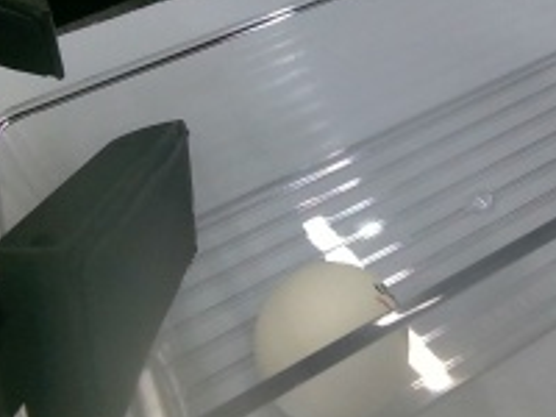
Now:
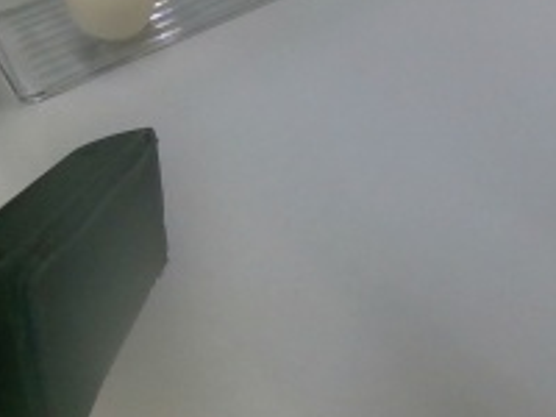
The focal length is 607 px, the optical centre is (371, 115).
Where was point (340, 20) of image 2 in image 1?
out of view
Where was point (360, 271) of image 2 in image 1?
out of view
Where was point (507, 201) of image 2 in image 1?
out of view
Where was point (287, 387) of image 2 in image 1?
out of view
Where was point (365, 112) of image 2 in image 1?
out of view
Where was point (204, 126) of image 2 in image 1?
out of view
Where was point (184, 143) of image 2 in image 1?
out of view
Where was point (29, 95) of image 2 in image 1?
out of view
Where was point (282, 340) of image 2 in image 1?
out of view
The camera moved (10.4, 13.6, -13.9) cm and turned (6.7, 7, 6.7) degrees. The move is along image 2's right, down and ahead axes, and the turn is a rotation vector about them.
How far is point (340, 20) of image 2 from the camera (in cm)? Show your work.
Same point in image 1: out of view, so can't triangulate
Estimated depth ≈ 30.5 cm
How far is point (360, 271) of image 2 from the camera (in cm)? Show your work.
Same point in image 1: out of view, so can't triangulate
Estimated depth ≈ 19.2 cm
